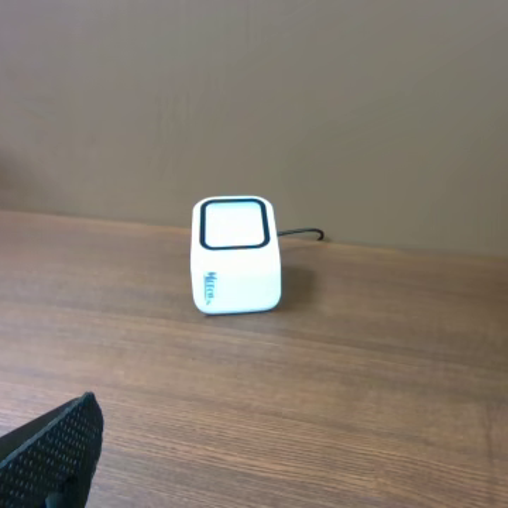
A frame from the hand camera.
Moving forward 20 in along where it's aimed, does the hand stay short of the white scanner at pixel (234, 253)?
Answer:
no
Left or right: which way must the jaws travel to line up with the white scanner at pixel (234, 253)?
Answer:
Left, no doubt.
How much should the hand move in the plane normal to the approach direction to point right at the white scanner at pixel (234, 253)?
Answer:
Shift 3.6 in to the left and 4.7 in down.
